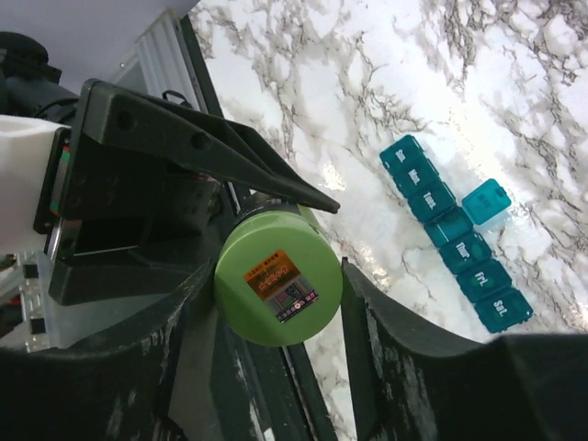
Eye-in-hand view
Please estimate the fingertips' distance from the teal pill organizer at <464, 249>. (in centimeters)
Roughly 23.9 cm.

